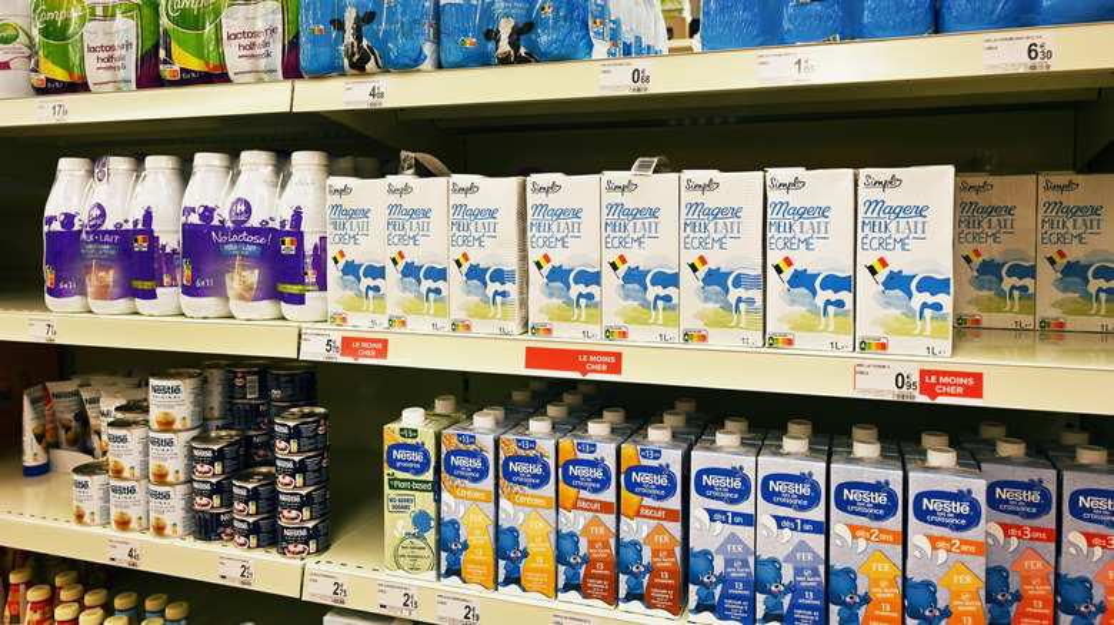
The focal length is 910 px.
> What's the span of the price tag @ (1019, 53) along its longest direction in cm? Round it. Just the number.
7
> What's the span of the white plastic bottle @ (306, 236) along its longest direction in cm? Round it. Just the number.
23
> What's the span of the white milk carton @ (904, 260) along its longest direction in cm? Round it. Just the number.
20
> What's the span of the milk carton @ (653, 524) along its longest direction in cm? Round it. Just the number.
22
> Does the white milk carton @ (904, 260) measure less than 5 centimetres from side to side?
Nope.
